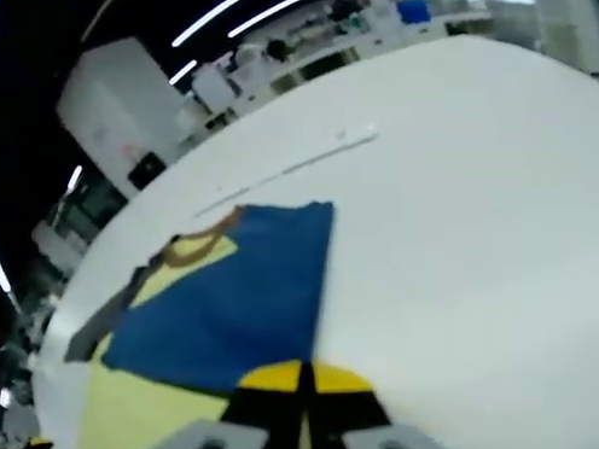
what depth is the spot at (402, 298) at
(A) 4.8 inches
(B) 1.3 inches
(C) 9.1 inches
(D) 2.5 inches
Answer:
A
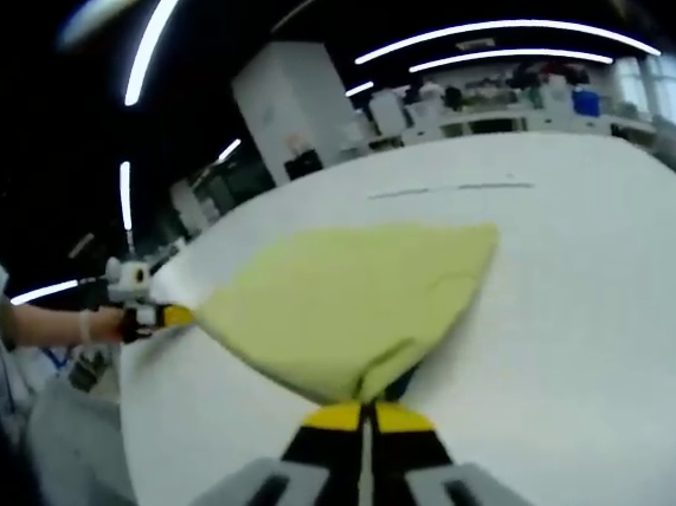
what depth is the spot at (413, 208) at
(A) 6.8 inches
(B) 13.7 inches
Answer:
B
